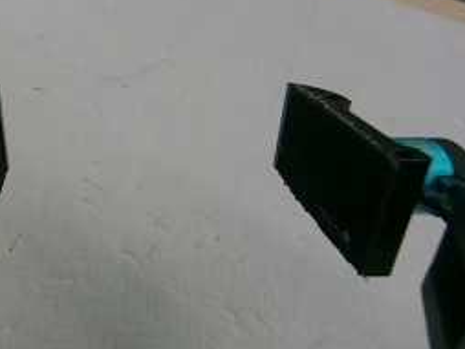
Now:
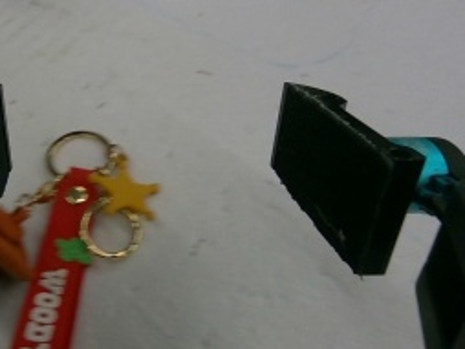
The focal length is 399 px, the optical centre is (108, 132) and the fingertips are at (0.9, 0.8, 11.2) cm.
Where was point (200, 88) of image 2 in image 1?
[34, 103]
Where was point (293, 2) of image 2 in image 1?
[124, 24]
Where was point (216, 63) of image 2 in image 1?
[51, 79]
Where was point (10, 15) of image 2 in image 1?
out of view
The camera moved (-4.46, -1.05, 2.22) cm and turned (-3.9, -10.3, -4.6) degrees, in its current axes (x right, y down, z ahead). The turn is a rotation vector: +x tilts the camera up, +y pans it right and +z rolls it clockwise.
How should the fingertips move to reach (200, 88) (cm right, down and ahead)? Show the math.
In image 1: (34, 103)
Lens distortion: small
Corrected for the turn = (34, 103) rotated by (3.9, 10.3, 4.6) degrees = (110, 73)
Disparity in x = 110 − 200 = -90 px
Pixels from centre = 110 − 108 = 2 px
Depth = (focal length × move right − pixels from centre × move ahead) ÷ disparity = (399 × (-4.46) − 2 × 2.22) ÷ (-90) = (-1779.54 − 4.44) ÷ (-90) = -1783.98 ÷ (-90) = 19.8 cm
Right of the camera = (x − centre x) × depth ÷ focal length = (200 − 108) × 19.8 ÷ 399 = 4.6 cm
Down from the camera = (y − centre y) × depth ÷ focal length = (88 − 132) × 19.8 ÷ 399 = -2.2 cm
From the fingertips = (right, down, depth) − fingertips = (4.6, -2.2, 19.8) − (0.9, 0.8, 11.2) = (3.7, -3.0, 8.6) cm
If I closed now, would that point be between the fingertips? no
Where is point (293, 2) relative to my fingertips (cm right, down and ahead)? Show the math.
In image 1: (124, 24)
Lens distortion: small
Corrected for the turn = (124, 24) rotated by (3.9, 10.3, 4.6) degrees = (209, -4)
Disparity in x = 209 − 293 = -84 px
Pixels from centre = 209 − 108 = 101 px
Depth = (focal length × move right − pixels from centre × move ahead) ÷ disparity = (399 × (-4.46) − 101 × 2.22) ÷ (-84) = (-1779.54 − 224.22) ÷ (-84) = -2003.76 ÷ (-84) = 23.9 cm
Right of the camera ≈ 11.2 cm
Down from the camera ≈ -7.8 cm
From the fingertips = (right, down, depth) − fingertips = (11.2, -7.8, 23.9) − (0.9, 0.8, 11.2) = (10.3, -8.6, 12.7) cm
If I closed now, would that point be between the fingertips? no
